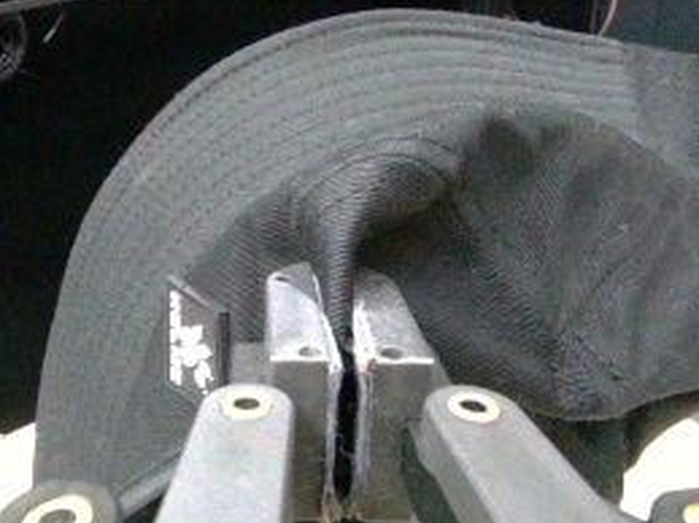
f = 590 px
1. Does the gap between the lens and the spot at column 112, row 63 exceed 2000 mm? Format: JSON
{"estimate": false}
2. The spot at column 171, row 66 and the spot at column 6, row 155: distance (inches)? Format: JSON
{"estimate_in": 13.2}
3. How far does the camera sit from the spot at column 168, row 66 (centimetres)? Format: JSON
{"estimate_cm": 104.9}
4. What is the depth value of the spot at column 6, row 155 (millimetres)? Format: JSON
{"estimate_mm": 937}
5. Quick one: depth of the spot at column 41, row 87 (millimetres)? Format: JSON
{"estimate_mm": 928}
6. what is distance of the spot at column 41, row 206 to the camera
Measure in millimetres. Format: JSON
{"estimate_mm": 1007}
